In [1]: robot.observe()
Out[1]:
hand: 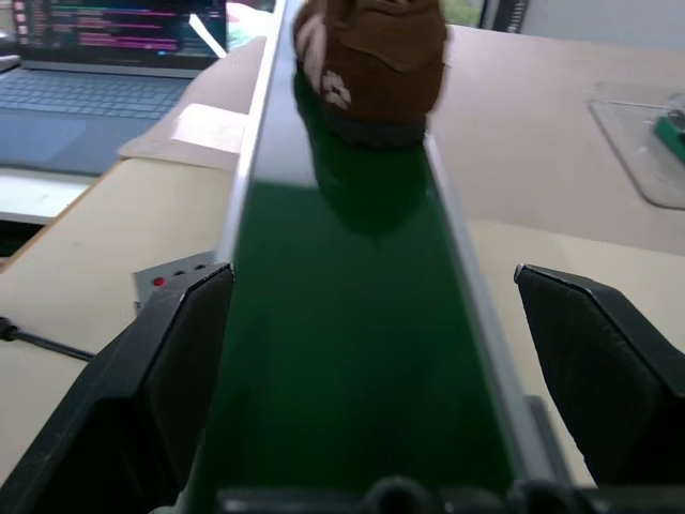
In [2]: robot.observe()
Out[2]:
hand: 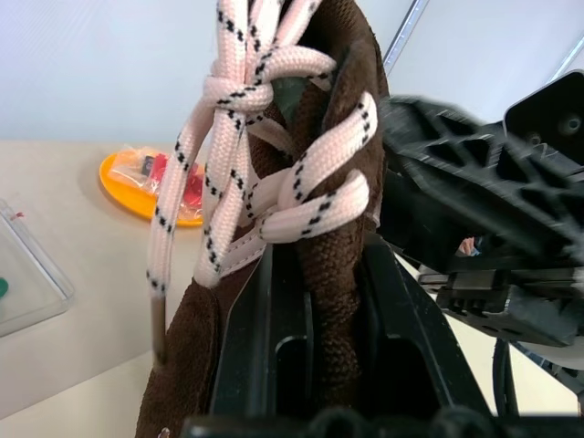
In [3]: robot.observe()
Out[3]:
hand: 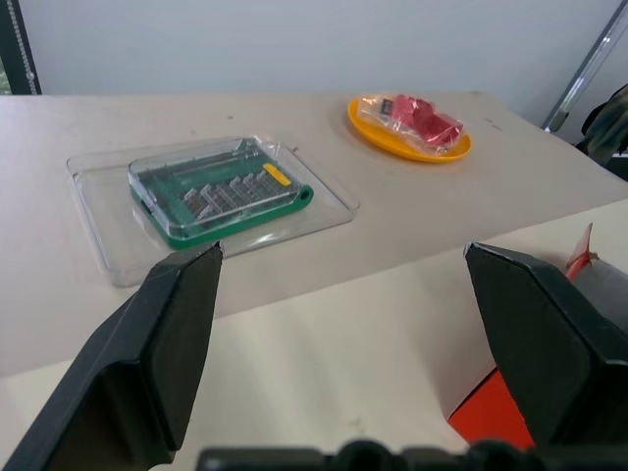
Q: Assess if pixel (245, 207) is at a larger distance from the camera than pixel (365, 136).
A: No
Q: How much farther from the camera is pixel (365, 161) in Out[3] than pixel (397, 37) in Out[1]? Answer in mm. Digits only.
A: 311
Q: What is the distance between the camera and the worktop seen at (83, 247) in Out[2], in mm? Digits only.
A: 372
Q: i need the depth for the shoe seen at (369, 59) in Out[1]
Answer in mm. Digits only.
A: 188
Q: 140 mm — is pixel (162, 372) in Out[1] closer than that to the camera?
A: Yes
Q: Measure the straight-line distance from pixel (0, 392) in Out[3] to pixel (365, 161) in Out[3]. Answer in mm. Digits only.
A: 413
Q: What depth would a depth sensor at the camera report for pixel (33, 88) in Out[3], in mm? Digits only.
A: 511
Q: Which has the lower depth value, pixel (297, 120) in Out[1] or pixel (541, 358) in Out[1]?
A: pixel (541, 358) in Out[1]
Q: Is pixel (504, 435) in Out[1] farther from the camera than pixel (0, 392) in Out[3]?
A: No
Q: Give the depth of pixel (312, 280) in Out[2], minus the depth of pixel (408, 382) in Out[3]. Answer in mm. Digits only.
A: -208
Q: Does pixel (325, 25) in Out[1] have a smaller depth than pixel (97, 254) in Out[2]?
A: Yes
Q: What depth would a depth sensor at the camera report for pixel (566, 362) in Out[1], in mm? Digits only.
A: 83
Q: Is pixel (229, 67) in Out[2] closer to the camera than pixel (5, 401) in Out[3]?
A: Yes
